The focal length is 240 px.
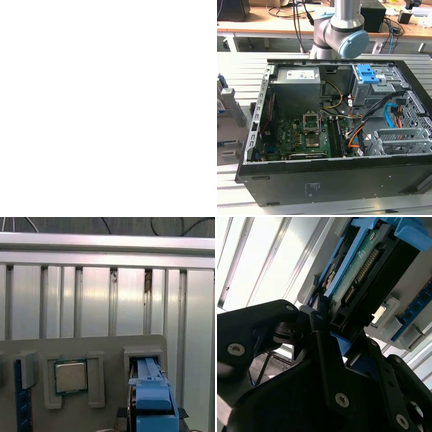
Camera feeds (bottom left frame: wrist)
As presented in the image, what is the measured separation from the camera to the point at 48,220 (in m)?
1.152

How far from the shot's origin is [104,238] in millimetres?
274

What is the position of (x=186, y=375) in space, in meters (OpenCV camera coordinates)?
(0.091, 0.059, 0.267)

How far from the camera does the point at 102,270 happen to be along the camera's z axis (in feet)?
0.905

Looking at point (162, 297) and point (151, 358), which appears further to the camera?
point (162, 297)

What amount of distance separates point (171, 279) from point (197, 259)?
3.7 centimetres

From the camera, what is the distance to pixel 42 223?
45.48 inches

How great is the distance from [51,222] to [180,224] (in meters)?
0.608

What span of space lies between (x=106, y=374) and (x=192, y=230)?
103.7 cm

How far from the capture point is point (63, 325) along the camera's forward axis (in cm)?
28.1

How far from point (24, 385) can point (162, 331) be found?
0.521ft

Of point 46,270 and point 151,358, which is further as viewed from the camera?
point 46,270

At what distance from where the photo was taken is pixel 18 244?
0.285 metres

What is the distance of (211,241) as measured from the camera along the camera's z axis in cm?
26.1

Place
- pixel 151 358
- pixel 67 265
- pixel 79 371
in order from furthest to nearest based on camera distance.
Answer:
pixel 67 265, pixel 79 371, pixel 151 358

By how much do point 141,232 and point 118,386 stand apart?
3.251 ft

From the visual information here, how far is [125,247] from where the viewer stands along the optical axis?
272mm

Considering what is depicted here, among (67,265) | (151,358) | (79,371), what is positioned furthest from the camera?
(67,265)

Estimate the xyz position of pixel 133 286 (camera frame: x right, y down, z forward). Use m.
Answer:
(0.031, -0.043, 0.273)

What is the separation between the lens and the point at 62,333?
0.921 feet

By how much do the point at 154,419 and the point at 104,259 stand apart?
203 millimetres

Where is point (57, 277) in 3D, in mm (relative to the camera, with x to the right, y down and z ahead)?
(-57, -54, 281)

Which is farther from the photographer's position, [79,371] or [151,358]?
[79,371]
